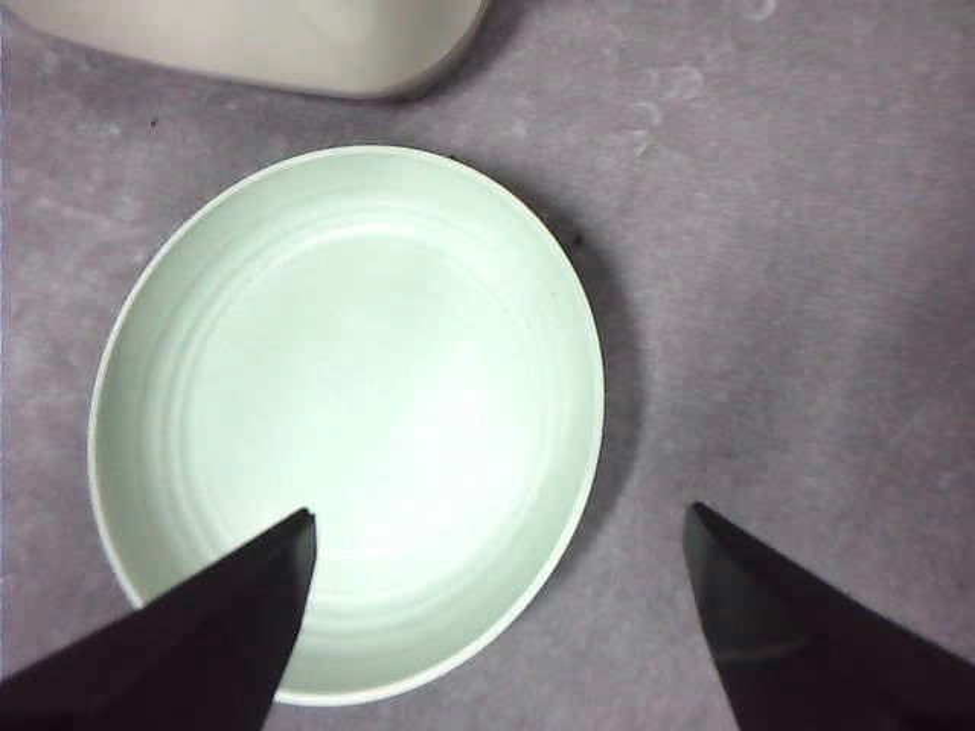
For someone standing in front of the camera and facing it, is the toaster to their right or left?
Right
Relative to the gripper in the camera image, which side does the toaster occupy, left or right?
Left
